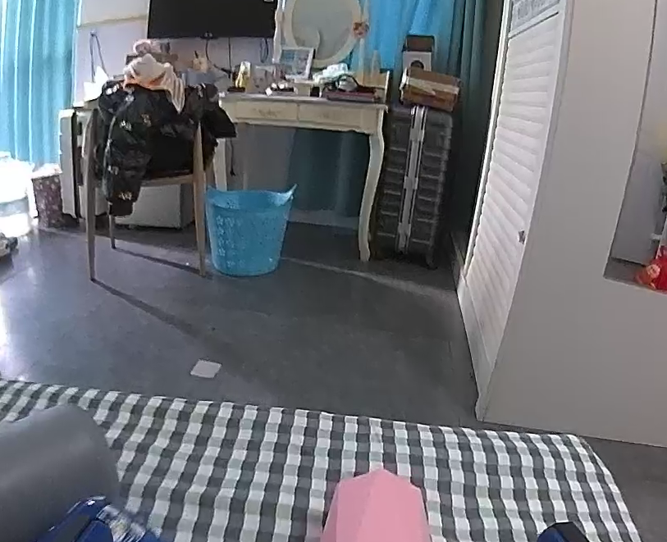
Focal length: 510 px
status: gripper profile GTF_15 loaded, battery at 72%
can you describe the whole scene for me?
it's a room with a grey floor, a cream dressing table with a mirror, and a chair piled with clothes. a blue basket and a dark suitcase stand near the table, and a white louvered door is on the right. in the foreground there's a black and white checked cloth with a pink object on it.
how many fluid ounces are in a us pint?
16 fluid ounces
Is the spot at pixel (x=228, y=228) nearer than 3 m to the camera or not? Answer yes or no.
Yes
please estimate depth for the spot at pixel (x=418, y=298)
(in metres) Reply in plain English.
The spot at pixel (x=418, y=298) lies at roughly 1.95 m from the camera.
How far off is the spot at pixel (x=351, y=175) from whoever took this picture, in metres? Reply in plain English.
The spot at pixel (x=351, y=175) sits 2.49 m from the camera.
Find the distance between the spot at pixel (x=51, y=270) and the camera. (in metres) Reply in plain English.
Relative to the camera, the spot at pixel (x=51, y=270) sits at a depth of 1.92 m.
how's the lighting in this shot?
bright at the left, dimmer elsewhere
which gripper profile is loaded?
the loaded gripper profile is GTF_15.
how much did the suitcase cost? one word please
unknown
